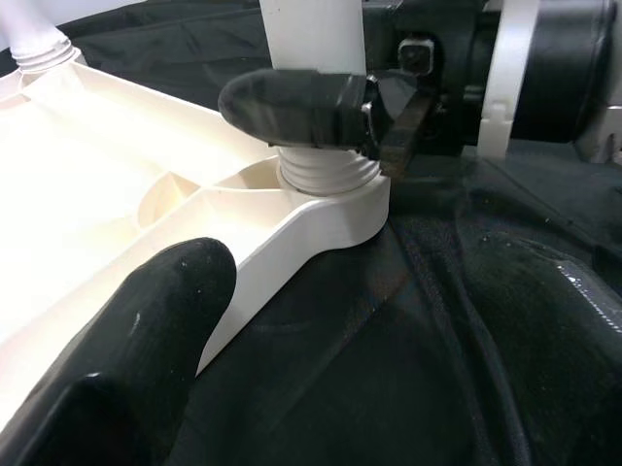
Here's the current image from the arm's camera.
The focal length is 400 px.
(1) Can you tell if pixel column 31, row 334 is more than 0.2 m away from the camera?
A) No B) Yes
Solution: A)
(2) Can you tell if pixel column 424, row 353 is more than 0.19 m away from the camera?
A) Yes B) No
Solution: B)
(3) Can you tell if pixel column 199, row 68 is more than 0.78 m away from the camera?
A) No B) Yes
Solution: A)
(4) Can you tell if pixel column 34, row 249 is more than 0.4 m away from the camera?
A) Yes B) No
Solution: B)
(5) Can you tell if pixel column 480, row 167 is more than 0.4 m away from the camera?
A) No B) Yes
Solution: A)
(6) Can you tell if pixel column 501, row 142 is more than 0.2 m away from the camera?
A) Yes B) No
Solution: B)
